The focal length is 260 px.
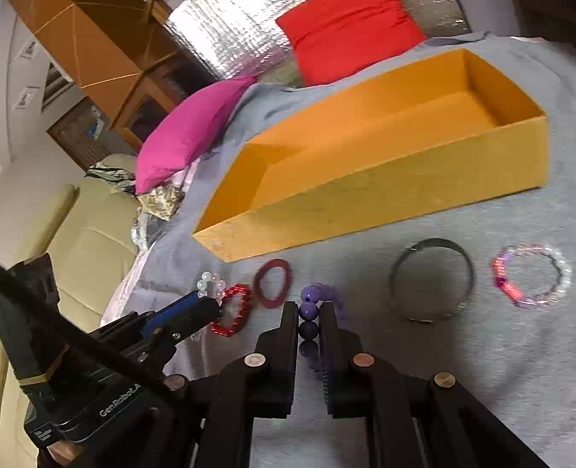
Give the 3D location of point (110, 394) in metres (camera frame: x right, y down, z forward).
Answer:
(-0.093, 0.080, 0.092)

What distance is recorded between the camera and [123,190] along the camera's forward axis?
927 millimetres

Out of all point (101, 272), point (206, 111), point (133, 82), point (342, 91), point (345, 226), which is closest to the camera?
point (345, 226)

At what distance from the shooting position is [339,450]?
12.2cm

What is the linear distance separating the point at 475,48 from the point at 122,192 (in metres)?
1.208

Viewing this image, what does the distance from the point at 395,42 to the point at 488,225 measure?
645 millimetres

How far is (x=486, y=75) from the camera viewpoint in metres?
0.176

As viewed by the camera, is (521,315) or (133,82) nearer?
(521,315)

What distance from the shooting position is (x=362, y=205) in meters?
0.199

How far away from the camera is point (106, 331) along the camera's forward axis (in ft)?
0.558

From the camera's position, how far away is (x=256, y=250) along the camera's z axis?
295 mm

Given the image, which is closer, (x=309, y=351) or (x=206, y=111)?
(x=309, y=351)

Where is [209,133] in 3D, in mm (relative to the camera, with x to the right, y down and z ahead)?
(-193, -245, 592)

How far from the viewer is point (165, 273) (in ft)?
1.545

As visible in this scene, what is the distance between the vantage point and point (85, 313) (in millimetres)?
632

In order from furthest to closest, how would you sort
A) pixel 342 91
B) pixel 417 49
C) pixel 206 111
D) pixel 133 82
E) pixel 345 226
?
pixel 133 82 → pixel 206 111 → pixel 417 49 → pixel 342 91 → pixel 345 226

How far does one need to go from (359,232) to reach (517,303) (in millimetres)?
144

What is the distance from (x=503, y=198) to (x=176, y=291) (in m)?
0.437

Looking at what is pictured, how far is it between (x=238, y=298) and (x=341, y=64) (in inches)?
26.57

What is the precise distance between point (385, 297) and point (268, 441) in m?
0.142

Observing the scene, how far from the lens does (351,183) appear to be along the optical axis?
0.185 m

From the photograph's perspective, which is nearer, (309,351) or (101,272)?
(309,351)

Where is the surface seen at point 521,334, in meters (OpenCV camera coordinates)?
(0.132, 0.057, 0.096)
